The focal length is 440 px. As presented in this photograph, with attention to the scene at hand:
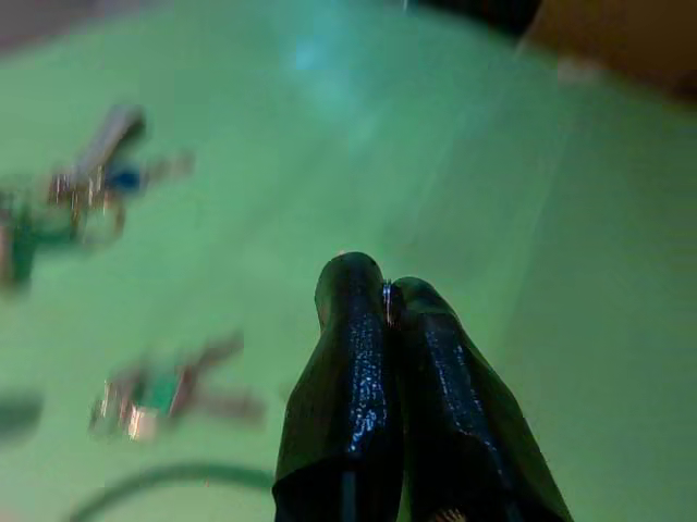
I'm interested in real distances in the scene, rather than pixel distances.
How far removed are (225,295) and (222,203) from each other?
58 millimetres

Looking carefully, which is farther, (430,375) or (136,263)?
(136,263)

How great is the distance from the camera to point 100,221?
0.725ft

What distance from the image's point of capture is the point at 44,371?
177 mm

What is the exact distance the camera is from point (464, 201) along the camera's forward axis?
0.266m

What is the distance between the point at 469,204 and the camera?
265 mm

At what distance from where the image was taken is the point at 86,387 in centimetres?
17.5

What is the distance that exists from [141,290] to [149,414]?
5.9cm

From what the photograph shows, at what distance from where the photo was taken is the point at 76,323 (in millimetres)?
190

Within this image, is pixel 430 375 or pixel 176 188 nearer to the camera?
pixel 430 375

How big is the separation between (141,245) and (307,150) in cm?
11.3

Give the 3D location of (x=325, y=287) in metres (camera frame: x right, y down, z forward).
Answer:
(-0.005, 0.006, 0.093)

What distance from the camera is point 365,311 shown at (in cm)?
7.4

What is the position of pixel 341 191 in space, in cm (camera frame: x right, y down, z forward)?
(-0.4, -3.8, 25.8)

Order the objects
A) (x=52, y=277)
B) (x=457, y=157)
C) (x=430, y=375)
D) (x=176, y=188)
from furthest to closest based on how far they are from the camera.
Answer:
(x=457, y=157) > (x=176, y=188) > (x=52, y=277) > (x=430, y=375)

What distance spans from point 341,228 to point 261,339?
0.077 m

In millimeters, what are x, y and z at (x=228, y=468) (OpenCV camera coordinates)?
(-45, 78, 165)

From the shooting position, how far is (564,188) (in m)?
0.286

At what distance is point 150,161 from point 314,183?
0.305 ft

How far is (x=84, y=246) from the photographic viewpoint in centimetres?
21.3

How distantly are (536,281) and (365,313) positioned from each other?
19.1 cm

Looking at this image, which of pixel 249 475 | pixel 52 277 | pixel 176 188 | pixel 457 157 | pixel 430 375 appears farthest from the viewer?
pixel 457 157

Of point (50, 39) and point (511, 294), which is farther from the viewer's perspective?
point (50, 39)
